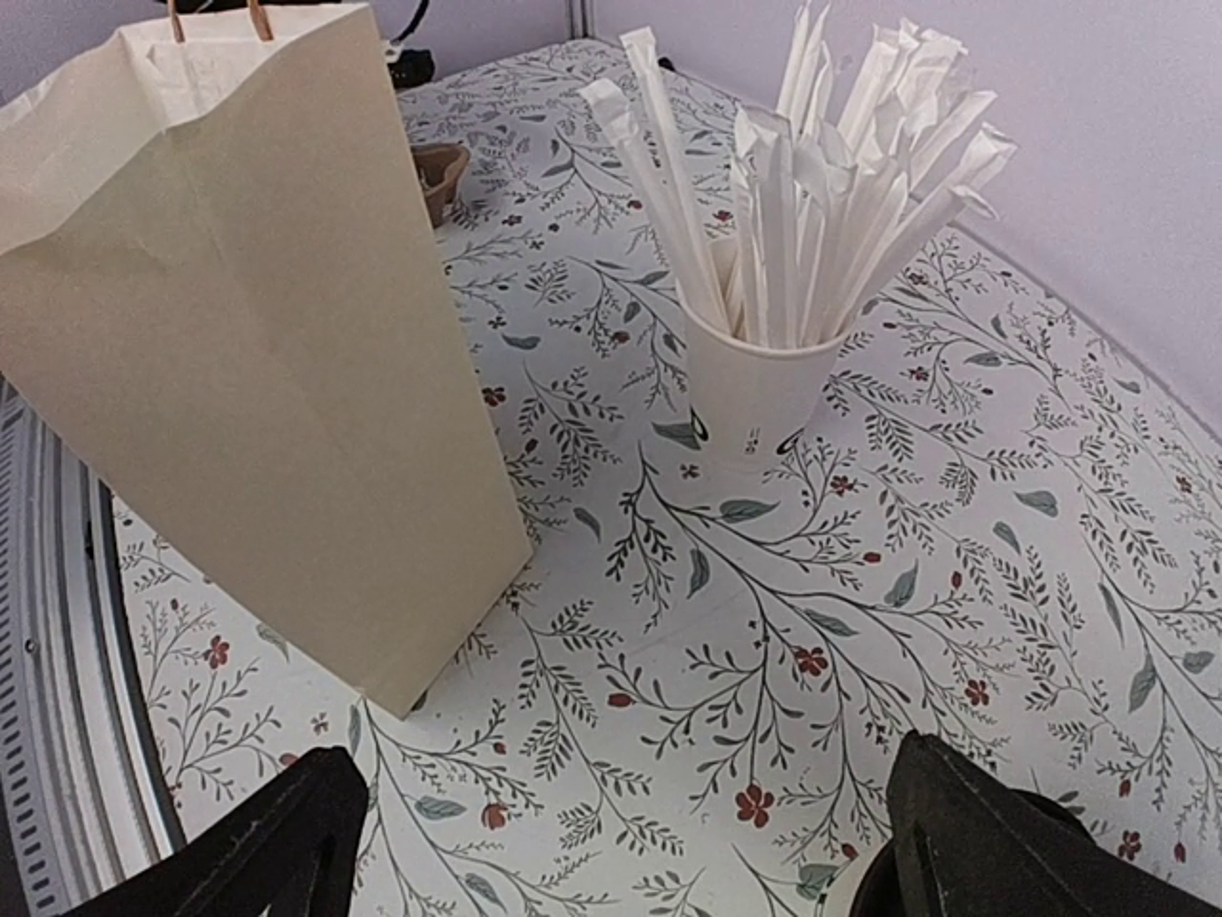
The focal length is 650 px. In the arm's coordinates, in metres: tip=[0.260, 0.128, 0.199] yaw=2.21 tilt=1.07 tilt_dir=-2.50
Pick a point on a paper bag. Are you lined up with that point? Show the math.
Paper bag: at (231, 329)
Going straight down, the gripper lands at: (633, 838)
Error right in the picture ≈ -0.086 m
Error up in the picture ≈ 0.087 m
Picture right, in the arm's axes = (cos(yaw), sin(yaw)) = (cos(2.21), sin(2.21)) = (-0.597, 0.803)
Picture up, in the arm's axes = (-sin(yaw), cos(yaw)) = (-0.803, -0.597)
Move = error right × picture right + error up × picture up = -0.086 × (-0.597, 0.803) + 0.087 × (-0.803, -0.597) = (-0.019, -0.121) m
New position = tip + move = (0.260, 0.128) + (-0.019, -0.121) = (0.241, 0.007) m
Distance to move = √((-0.019)² + (-0.121)²) = 0.122 m
Lined up (within 0.02 m)? 0.122 ≥ 0.02, so no
